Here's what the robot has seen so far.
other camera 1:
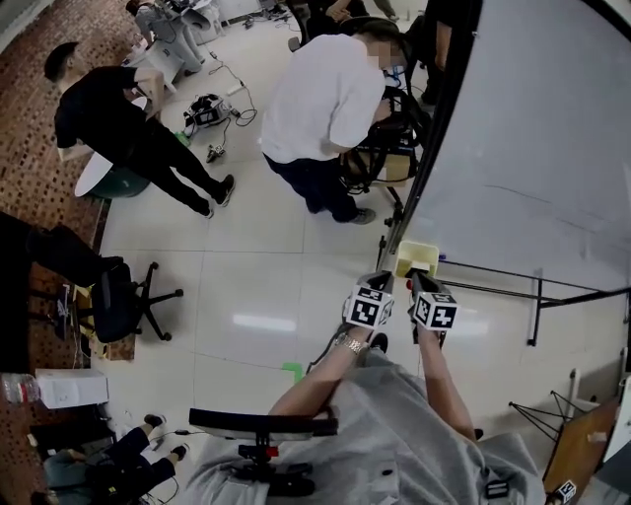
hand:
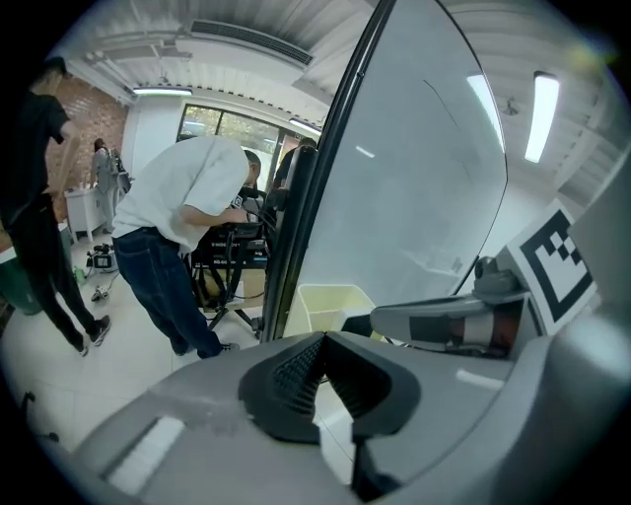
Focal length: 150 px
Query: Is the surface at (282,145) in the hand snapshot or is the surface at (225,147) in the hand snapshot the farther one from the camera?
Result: surface at (282,145) in the hand snapshot
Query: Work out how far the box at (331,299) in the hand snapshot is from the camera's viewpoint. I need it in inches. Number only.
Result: 9.4
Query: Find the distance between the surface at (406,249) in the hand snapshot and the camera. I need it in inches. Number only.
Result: 10.3
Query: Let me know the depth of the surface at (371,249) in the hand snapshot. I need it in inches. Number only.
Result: 9.1
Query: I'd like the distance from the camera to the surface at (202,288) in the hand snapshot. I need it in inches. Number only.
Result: 21.9
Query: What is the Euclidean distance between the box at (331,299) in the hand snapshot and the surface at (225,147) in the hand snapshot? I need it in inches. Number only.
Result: 21.1
